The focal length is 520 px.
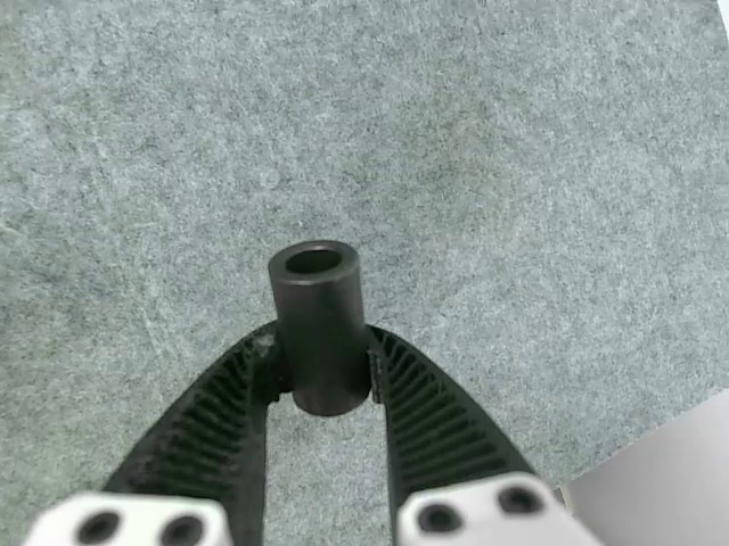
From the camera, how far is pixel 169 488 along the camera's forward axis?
82mm

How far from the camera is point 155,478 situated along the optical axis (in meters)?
0.083

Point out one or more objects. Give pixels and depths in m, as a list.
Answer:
- black sleeve (318, 300): 0.112 m

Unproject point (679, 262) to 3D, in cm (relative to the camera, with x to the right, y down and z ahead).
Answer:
(20.9, -0.2, 33.8)

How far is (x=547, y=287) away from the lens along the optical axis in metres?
0.311

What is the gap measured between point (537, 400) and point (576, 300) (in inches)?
2.58

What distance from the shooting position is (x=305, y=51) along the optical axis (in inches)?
10.40

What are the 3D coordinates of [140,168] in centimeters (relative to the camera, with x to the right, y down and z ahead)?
(-10.1, -4.4, 24.1)

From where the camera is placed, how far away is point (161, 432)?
92mm

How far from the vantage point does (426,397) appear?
4.17 inches

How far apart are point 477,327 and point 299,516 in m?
0.142

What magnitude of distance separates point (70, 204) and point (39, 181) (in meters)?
0.015

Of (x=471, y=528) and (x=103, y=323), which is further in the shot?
(x=103, y=323)

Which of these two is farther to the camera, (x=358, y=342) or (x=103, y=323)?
(x=103, y=323)

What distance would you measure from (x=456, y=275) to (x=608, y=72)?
0.161 metres

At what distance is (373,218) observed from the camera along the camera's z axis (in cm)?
27.7

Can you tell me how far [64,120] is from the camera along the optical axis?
0.231 metres
